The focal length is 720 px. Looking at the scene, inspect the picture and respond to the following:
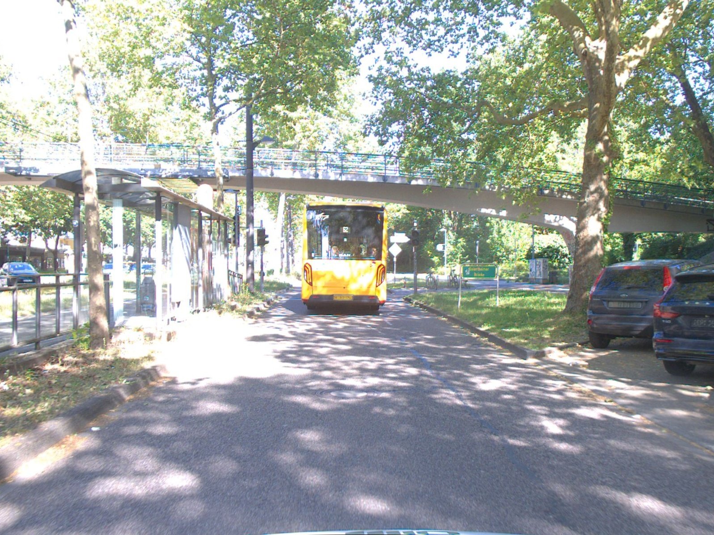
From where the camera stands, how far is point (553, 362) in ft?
36.2

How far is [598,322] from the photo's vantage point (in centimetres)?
1227

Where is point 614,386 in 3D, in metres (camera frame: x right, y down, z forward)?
(3.19, 1.41, 8.90)

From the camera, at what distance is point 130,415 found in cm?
722

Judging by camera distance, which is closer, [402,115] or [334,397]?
[334,397]

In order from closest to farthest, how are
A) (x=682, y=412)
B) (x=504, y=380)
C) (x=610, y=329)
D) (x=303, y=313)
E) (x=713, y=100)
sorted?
(x=682, y=412), (x=504, y=380), (x=610, y=329), (x=303, y=313), (x=713, y=100)

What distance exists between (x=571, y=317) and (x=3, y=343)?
10.9 metres

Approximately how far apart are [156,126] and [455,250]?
36841mm

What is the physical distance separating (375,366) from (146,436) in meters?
4.86

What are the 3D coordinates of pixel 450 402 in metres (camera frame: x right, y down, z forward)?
(1.03, 1.43, 8.01)

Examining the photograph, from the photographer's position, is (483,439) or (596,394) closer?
(483,439)

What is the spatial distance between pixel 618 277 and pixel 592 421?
584 centimetres

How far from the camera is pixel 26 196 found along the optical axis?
71.5 metres

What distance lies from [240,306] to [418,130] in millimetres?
9101

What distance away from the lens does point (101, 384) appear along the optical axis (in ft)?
26.4

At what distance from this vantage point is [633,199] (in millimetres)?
36659

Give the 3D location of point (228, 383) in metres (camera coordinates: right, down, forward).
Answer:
(-1.63, 1.40, 9.13)

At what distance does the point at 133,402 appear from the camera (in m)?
7.85

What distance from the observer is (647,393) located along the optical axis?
833 cm

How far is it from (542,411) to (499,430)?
3.56 feet

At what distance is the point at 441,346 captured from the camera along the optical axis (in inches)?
524

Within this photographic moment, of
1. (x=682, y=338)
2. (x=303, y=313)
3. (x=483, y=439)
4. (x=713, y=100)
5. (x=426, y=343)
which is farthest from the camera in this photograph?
(x=713, y=100)

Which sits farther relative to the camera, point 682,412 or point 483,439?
point 682,412
